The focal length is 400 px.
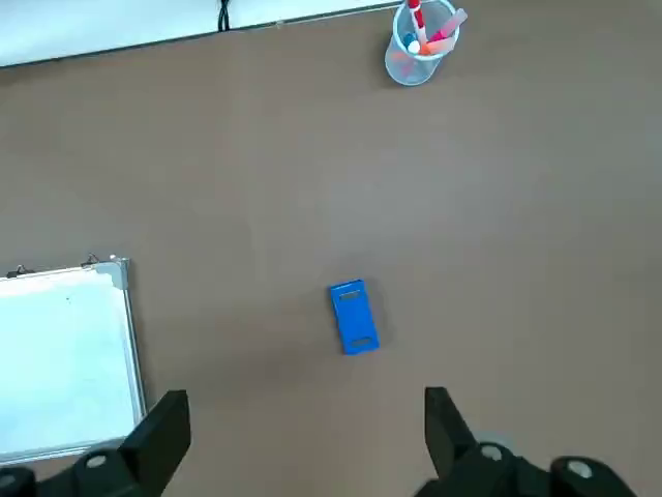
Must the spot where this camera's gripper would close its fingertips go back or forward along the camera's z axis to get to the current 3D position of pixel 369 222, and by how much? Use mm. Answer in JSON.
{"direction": "forward", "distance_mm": 478}

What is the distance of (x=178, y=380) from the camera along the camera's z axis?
63.8 centimetres

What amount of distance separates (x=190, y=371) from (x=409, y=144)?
1.642ft

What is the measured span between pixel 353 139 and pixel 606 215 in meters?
0.421

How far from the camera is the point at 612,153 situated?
0.630 m

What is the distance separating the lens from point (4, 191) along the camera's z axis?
0.636 metres

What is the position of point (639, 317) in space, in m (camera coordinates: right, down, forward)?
(0.490, 0.107, 0.633)

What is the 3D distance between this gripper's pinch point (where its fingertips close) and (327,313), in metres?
0.483

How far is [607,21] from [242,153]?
612 millimetres

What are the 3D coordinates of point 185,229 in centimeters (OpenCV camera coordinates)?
(-23.3, -3.3, 63.5)

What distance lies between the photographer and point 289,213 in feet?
2.081

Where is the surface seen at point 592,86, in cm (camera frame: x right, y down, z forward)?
(41.1, -25.9, 62.9)

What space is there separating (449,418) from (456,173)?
570mm

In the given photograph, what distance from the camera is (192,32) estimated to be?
627 mm

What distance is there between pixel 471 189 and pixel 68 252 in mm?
649

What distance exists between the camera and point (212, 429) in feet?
2.096

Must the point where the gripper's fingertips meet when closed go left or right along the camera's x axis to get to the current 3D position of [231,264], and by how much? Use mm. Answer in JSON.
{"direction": "left", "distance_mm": 152}

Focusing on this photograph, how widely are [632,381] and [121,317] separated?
0.820m

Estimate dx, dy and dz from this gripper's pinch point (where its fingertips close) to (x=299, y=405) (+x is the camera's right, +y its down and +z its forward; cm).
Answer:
(-4.4, 19.3, 48.2)

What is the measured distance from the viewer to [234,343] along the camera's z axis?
63.7 cm

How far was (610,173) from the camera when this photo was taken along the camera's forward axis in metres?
0.630

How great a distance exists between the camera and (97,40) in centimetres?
62.5
